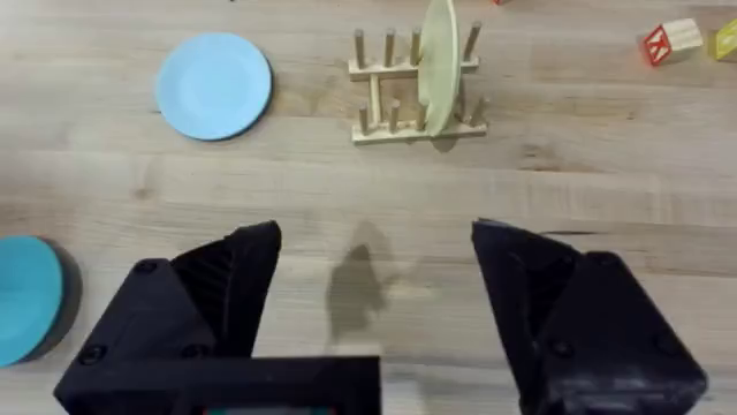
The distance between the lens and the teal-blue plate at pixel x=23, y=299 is 0.384 m.
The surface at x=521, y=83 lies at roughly 0.416 m from the camera.
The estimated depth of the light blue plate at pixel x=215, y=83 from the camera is 0.422 m.
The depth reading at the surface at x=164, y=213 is 0.401 m.
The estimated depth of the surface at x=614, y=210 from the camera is 0.389 m.
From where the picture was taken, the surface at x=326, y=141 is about 0.411 m away.
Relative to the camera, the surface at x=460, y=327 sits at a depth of 0.372 m.
